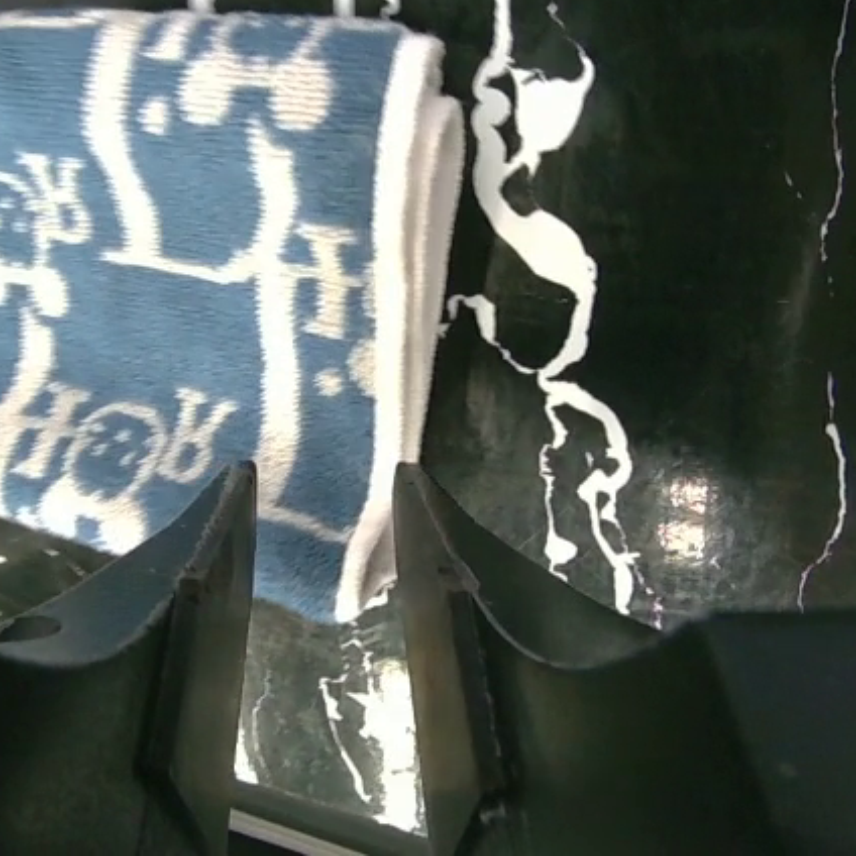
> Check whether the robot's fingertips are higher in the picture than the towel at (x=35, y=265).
No
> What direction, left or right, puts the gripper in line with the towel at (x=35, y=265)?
Left
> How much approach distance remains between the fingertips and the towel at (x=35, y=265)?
Roughly 68 mm
